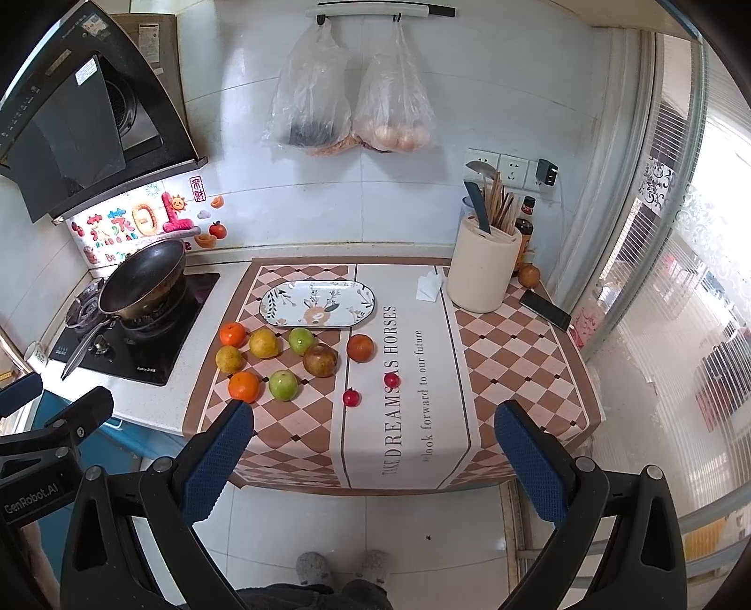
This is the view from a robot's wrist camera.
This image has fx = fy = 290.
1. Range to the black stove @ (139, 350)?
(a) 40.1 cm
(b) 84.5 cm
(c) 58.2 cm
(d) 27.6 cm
(c)
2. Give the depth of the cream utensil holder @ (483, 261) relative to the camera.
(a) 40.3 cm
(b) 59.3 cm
(b)
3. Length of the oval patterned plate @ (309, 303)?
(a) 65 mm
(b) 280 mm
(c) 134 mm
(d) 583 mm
(b)
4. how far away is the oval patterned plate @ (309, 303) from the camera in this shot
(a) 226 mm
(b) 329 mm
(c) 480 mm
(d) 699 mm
(d)
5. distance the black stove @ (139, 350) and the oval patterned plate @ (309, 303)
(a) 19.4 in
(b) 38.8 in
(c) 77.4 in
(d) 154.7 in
(a)
